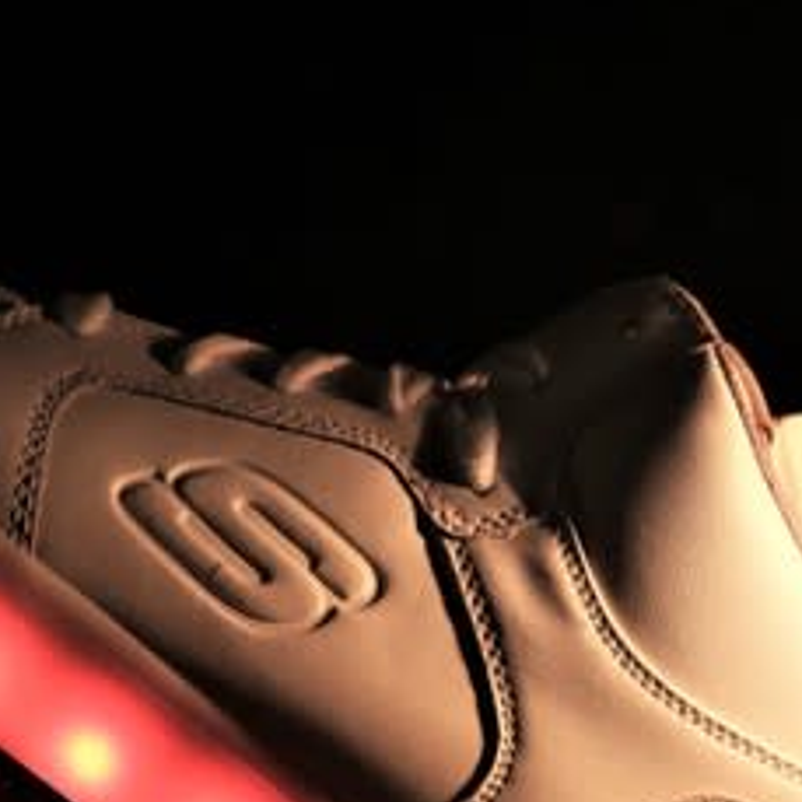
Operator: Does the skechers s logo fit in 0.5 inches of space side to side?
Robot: No.
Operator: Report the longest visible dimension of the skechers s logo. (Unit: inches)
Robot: 2.1 inches.
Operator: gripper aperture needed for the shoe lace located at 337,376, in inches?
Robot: 0.3 inches.
